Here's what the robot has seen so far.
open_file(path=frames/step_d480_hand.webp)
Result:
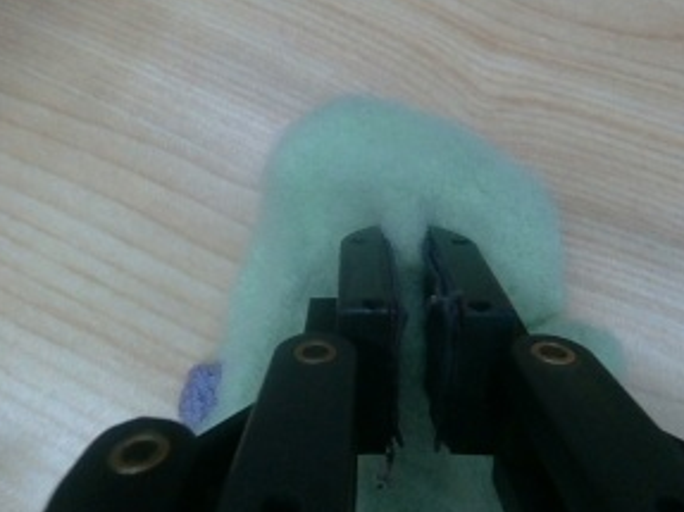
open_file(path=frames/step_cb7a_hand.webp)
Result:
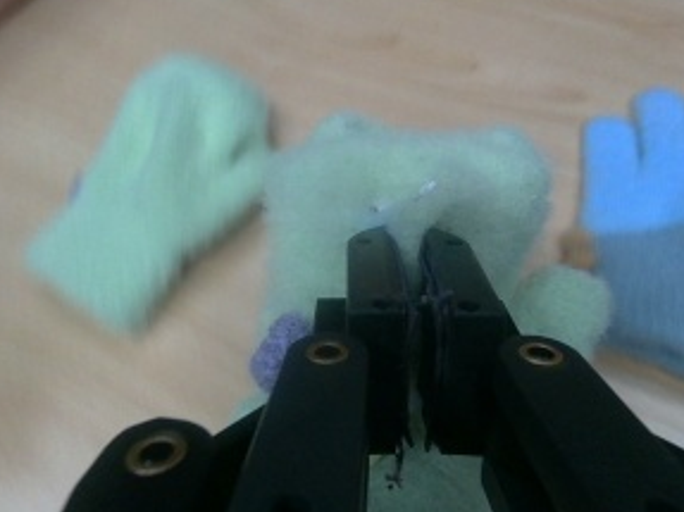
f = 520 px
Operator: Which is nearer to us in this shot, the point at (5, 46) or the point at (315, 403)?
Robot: The nearer one is the point at (315, 403).
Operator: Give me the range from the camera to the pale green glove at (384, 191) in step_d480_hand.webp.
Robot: It's about 4.4 inches away.
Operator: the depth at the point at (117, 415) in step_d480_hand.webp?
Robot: About 4.6 inches from the camera.
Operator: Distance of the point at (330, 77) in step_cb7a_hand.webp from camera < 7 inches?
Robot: nope
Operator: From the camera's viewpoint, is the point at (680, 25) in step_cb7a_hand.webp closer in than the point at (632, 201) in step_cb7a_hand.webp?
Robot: nope
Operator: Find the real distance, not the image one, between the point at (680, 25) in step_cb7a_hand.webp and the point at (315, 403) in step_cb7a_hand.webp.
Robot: It's about 10.7 inches.
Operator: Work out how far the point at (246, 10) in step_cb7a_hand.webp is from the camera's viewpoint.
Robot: It's 10.7 inches away.
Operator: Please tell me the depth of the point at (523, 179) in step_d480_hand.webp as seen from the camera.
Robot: Around 4.7 inches.
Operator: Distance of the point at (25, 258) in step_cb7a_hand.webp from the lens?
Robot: Close to 8.4 inches.
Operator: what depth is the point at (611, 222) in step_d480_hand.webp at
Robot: Around 4.9 inches.
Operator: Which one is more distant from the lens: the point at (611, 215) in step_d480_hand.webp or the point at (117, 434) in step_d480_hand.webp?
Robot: The point at (611, 215) in step_d480_hand.webp.
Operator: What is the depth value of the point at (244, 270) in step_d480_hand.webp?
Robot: The point at (244, 270) in step_d480_hand.webp sits about 4.6 inches away.
